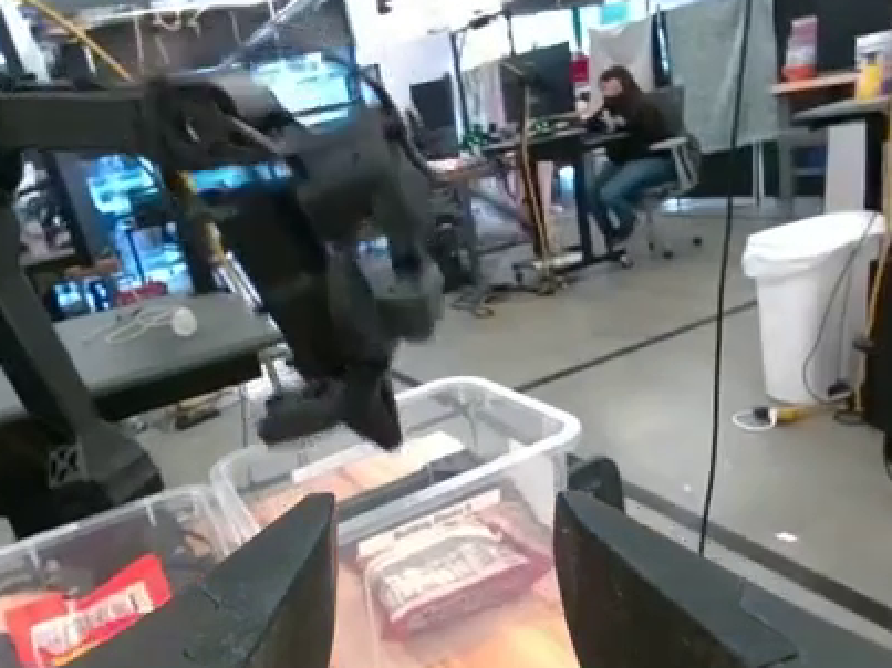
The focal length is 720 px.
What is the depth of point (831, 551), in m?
1.797
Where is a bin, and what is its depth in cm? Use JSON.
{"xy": [806, 259], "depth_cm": 230.6}
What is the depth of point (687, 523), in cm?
203.1
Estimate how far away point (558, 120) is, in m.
4.493
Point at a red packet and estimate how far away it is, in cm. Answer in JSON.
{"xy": [60, 627], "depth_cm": 46.5}
